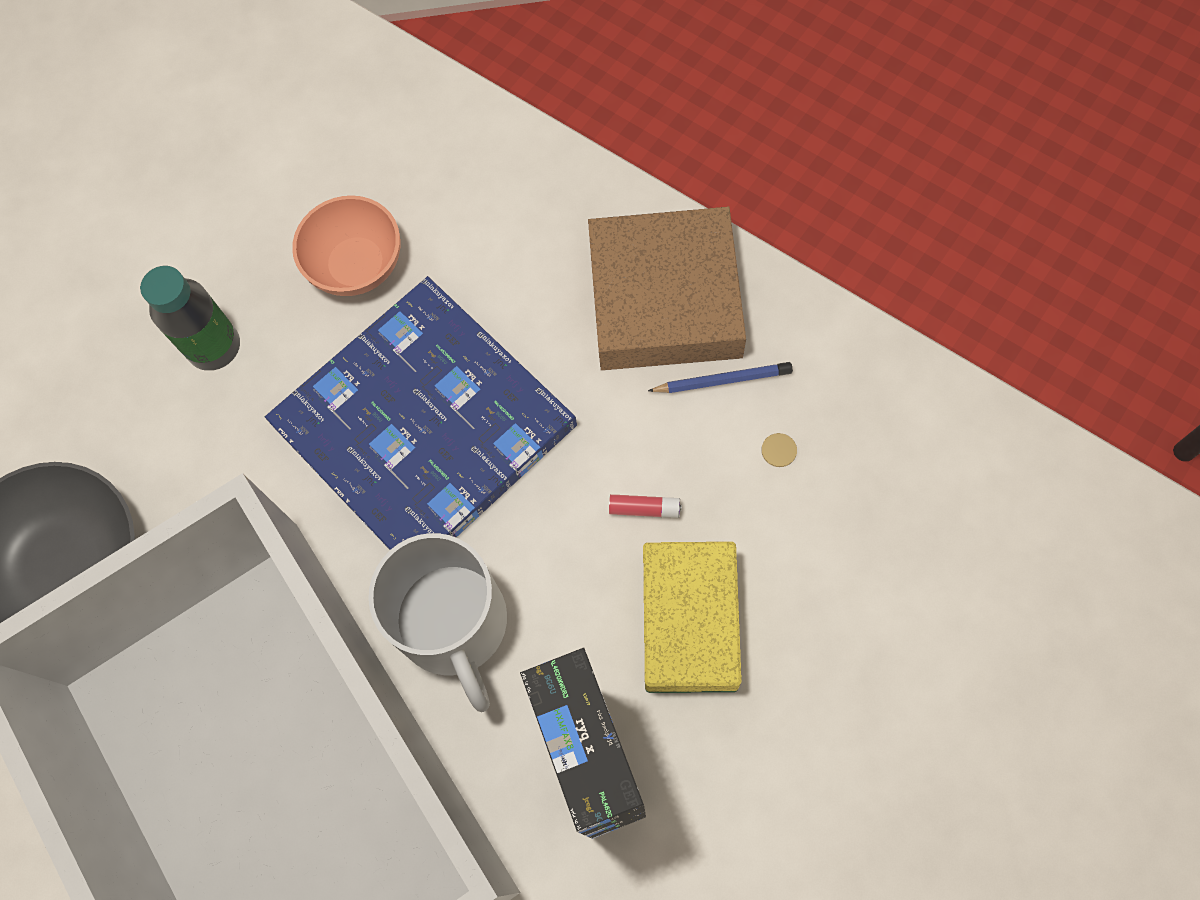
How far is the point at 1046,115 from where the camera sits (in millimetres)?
1749

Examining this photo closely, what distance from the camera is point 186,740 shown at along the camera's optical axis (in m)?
0.809

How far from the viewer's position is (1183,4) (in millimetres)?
1802

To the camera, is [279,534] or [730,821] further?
[730,821]

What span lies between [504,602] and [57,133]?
55.0cm

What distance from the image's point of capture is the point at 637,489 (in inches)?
33.76

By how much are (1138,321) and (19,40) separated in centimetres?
139.1

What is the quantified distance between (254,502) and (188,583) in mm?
107

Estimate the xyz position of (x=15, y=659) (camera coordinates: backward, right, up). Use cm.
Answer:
(-74.6, -36.6, -13.1)

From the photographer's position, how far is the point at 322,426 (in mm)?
862

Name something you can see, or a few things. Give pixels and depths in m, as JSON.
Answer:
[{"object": "bottle", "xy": [190, 318], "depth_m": 0.834}, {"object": "battery", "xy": [644, 506], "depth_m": 0.839}]

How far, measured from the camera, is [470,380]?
2.850 feet

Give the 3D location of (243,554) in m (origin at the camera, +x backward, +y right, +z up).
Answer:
(-0.819, -0.245, -0.072)

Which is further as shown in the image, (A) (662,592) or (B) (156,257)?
(B) (156,257)

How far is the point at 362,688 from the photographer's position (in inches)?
27.52

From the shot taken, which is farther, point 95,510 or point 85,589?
point 95,510

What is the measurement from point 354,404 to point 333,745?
241mm

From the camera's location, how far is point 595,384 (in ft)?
2.907
